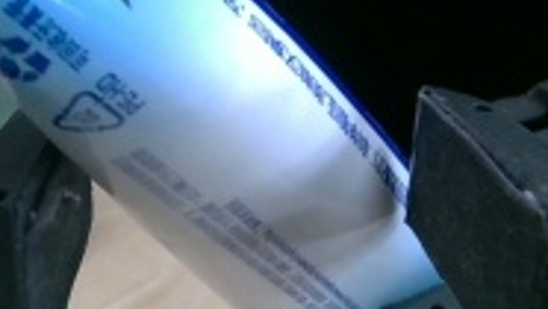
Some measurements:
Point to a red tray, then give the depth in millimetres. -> can't see any red tray
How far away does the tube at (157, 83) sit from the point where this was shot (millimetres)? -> 85 mm
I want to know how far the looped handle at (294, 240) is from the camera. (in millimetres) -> not in this picture
